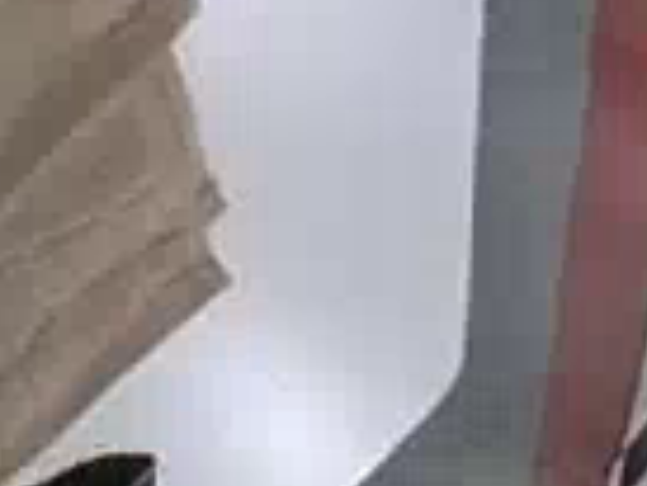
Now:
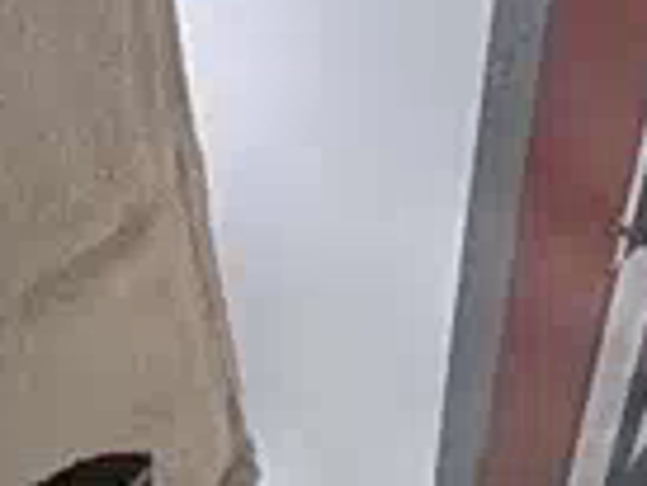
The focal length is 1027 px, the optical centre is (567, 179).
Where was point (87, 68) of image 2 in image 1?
out of view
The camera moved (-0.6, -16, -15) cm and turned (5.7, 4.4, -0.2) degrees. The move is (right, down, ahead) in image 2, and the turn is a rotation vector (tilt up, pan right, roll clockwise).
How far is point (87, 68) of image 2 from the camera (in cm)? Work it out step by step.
Match in image 1: out of view, so can't triangulate
Estimated depth: about 31.8 cm
